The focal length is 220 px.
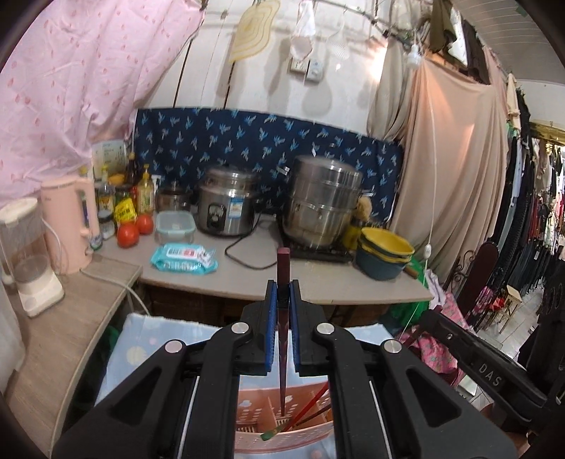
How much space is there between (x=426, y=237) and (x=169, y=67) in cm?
180.5

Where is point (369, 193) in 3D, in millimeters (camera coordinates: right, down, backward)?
(441, -181, -1036)

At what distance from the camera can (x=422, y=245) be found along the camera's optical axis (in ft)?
3.866

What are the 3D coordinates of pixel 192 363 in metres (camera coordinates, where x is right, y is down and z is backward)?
(-0.033, 0.049, -0.062)

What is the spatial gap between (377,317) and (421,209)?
0.624 meters

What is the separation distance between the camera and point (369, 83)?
1005mm

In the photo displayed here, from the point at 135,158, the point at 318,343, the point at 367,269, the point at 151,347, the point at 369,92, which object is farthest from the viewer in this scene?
the point at 369,92

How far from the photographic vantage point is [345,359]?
0.198 ft

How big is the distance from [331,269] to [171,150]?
36.62 inches

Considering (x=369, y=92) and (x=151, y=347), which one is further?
(x=369, y=92)

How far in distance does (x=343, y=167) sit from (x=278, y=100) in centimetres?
59.1

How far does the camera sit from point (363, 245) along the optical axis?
2.555ft

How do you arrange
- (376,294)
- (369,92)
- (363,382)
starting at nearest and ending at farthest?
(363,382) < (376,294) < (369,92)

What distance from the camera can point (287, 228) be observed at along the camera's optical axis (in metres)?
0.845

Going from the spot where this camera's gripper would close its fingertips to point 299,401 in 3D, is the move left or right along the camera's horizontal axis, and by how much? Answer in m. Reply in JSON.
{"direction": "right", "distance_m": 0.024}

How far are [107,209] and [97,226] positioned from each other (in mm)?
309

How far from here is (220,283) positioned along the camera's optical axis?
581mm

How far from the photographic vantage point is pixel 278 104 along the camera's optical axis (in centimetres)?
100.7

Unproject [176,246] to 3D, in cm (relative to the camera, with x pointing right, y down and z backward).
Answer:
(-33.4, 5.4, -61.9)

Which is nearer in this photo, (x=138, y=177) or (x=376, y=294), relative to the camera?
(x=376, y=294)

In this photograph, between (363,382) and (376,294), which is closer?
(363,382)

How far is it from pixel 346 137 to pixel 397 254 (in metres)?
0.642

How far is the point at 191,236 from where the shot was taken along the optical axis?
0.698 metres

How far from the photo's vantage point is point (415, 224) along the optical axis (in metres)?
1.047

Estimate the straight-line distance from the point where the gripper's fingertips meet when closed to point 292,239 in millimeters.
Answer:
701

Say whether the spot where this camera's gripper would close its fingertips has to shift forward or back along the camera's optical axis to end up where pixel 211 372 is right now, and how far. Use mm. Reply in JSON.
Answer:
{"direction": "back", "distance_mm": 77}

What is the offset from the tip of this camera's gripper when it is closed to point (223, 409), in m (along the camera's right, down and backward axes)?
(-0.015, 0.012, 0.090)
